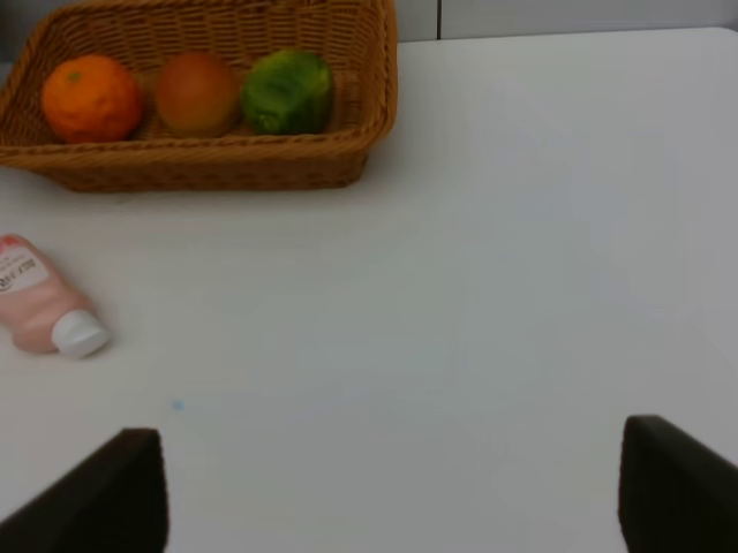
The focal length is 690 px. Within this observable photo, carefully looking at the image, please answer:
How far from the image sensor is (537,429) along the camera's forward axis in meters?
0.39

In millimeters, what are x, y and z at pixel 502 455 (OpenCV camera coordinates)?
(74, 94, 378)

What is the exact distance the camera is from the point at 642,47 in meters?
0.60

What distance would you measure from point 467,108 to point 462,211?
0.381 ft

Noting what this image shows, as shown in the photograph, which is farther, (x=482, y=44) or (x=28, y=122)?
(x=482, y=44)

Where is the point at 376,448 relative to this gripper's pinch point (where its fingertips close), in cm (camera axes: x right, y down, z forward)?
(0.1, 6.2, 26.7)

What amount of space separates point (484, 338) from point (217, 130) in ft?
0.86

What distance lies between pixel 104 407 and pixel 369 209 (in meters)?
0.22

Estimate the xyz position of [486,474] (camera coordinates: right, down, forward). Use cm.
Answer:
(6.4, 10.3, 37.2)

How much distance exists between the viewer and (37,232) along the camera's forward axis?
0.52 m

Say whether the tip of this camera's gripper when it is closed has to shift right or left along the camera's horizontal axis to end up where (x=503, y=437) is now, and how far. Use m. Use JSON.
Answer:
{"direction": "right", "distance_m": 0.071}

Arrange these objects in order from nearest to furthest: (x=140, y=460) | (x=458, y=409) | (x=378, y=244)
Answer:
(x=140, y=460)
(x=458, y=409)
(x=378, y=244)

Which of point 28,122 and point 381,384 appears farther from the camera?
point 28,122

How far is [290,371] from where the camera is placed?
423mm

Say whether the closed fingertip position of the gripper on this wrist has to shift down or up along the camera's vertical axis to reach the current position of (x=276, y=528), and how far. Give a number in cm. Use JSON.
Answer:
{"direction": "down", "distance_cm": 9.8}

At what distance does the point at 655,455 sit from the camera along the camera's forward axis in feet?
0.34

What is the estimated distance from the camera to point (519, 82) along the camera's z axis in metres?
0.58

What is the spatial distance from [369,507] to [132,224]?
0.914 feet

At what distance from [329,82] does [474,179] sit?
0.13 meters

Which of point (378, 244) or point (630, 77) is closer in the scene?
point (378, 244)

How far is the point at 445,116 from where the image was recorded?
563 mm

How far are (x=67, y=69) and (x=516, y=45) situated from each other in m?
0.37

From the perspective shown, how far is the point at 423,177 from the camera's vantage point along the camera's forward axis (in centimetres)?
52.0

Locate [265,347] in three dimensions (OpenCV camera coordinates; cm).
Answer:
(-6.3, 4.1, 43.5)

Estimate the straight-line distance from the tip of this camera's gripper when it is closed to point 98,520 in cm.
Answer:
4.8

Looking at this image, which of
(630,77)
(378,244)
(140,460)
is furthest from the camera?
(630,77)

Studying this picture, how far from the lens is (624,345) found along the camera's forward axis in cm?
41.6
